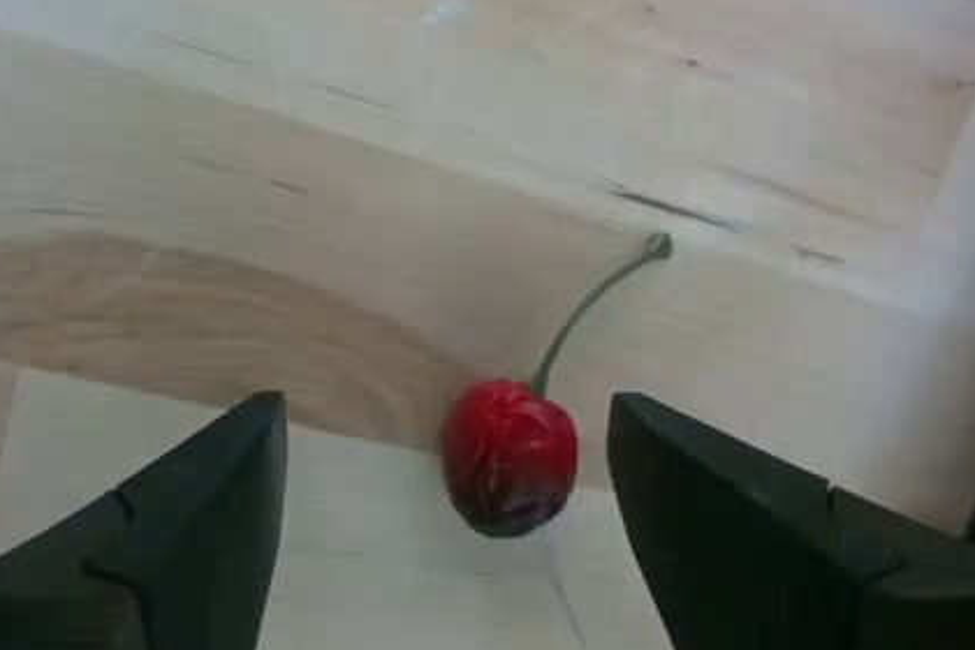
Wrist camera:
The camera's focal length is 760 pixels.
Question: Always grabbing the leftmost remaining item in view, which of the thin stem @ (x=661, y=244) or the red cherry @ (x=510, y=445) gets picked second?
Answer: the thin stem

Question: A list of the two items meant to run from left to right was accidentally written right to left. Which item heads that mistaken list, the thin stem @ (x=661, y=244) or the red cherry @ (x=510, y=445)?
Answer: the thin stem

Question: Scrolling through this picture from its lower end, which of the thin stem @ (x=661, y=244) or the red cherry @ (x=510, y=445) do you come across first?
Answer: the red cherry

